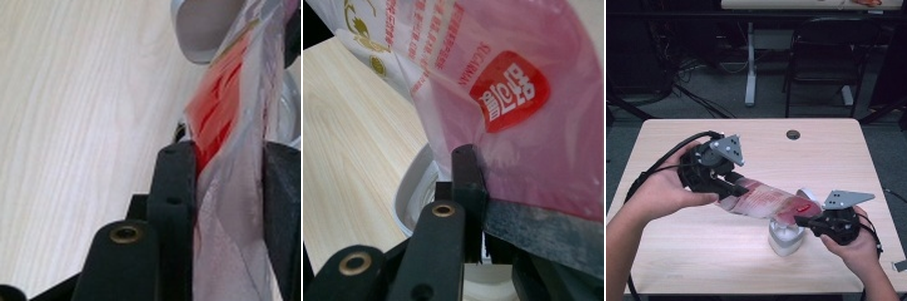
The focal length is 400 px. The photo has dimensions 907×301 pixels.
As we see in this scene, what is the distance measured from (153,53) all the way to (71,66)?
90 millimetres

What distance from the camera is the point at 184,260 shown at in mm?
84

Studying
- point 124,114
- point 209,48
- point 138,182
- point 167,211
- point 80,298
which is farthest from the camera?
point 124,114

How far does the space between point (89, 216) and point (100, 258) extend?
0.326 metres

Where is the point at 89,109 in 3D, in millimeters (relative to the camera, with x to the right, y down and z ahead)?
(-62, -42, 427)

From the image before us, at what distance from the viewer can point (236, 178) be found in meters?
0.100

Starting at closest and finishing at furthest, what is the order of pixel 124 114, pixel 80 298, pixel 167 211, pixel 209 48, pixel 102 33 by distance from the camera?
1. pixel 80 298
2. pixel 167 211
3. pixel 209 48
4. pixel 124 114
5. pixel 102 33

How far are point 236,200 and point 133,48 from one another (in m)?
0.363

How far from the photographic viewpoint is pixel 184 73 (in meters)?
0.417

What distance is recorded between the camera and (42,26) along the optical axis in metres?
0.473

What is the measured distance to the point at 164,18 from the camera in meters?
0.443

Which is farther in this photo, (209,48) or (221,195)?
(209,48)

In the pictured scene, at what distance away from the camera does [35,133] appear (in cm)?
43.1

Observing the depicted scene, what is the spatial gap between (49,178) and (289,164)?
0.344m

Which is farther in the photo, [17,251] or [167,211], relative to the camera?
[17,251]

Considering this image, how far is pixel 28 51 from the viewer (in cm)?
46.6

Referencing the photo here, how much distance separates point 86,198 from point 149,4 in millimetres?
226

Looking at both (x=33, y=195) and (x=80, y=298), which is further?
(x=33, y=195)

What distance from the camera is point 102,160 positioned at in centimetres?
40.6

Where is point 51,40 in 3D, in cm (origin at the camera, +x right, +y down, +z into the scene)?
(-10.7, -12.1, 46.4)

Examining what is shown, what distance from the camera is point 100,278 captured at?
66 mm

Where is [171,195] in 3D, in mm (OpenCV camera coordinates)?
(5, 10, 87)

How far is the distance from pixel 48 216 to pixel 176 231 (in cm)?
33.6
